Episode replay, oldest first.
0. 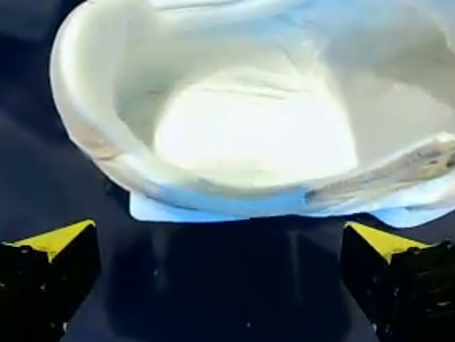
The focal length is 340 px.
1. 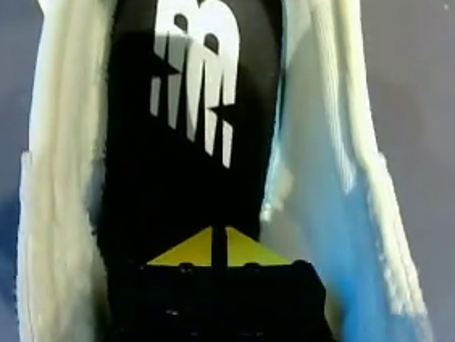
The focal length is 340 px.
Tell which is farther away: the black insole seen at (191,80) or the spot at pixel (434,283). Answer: Between the black insole seen at (191,80) and the spot at pixel (434,283), the one lying at greater depth is the spot at pixel (434,283).
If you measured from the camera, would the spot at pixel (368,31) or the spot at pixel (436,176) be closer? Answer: Of the spot at pixel (368,31) and the spot at pixel (436,176), the shallower in depth is the spot at pixel (368,31).
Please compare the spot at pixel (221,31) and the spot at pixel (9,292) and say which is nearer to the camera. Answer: Of the spot at pixel (221,31) and the spot at pixel (9,292), the camera is closer to the spot at pixel (221,31).
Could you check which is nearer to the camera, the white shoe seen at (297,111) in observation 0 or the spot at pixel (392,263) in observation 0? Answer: Looking at the white shoe seen at (297,111) in observation 0 and the spot at pixel (392,263) in observation 0, the camera sits closer to the spot at pixel (392,263) in observation 0.
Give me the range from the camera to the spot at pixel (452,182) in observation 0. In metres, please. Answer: The z-distance from the camera to the spot at pixel (452,182) in observation 0 is 0.139 metres.
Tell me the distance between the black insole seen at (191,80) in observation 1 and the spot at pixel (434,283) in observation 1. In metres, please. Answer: As the crow flies, the black insole seen at (191,80) in observation 1 to the spot at pixel (434,283) in observation 1 is 0.220 metres.
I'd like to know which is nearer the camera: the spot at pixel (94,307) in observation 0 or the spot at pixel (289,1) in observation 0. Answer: Depth-wise, of the spot at pixel (94,307) in observation 0 and the spot at pixel (289,1) in observation 0, the nearer is the spot at pixel (289,1) in observation 0.
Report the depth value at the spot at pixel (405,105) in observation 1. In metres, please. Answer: Measured from the camera, the spot at pixel (405,105) in observation 1 is 0.168 metres away.
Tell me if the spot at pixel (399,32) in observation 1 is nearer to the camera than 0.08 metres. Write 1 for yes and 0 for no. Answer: 0
